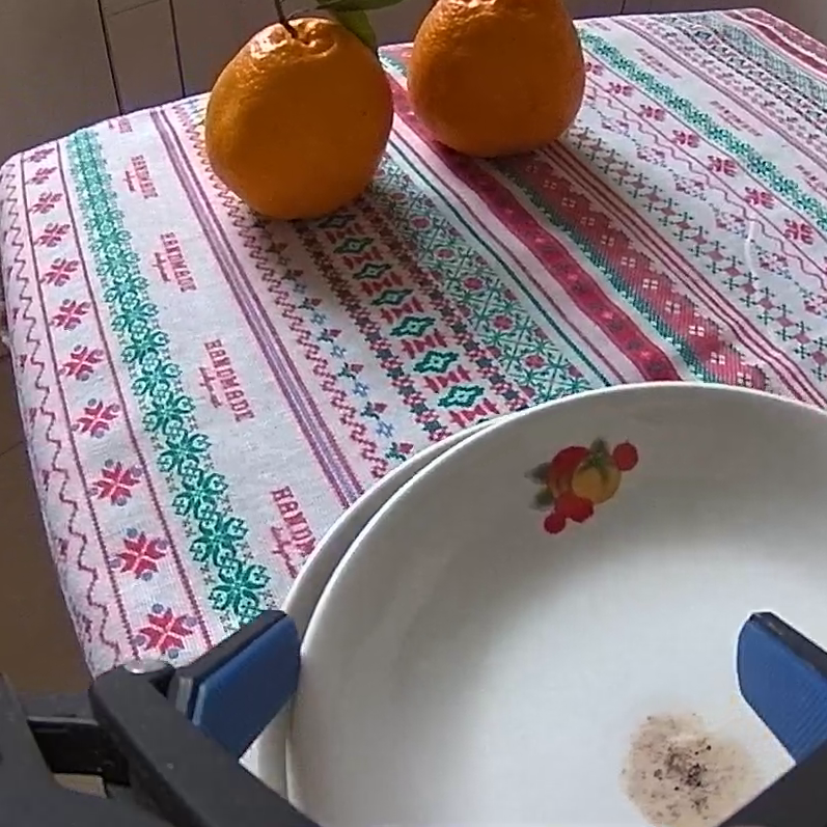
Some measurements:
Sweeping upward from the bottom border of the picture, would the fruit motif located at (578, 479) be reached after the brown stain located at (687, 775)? yes
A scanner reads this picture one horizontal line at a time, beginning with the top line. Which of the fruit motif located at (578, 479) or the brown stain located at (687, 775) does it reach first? the fruit motif
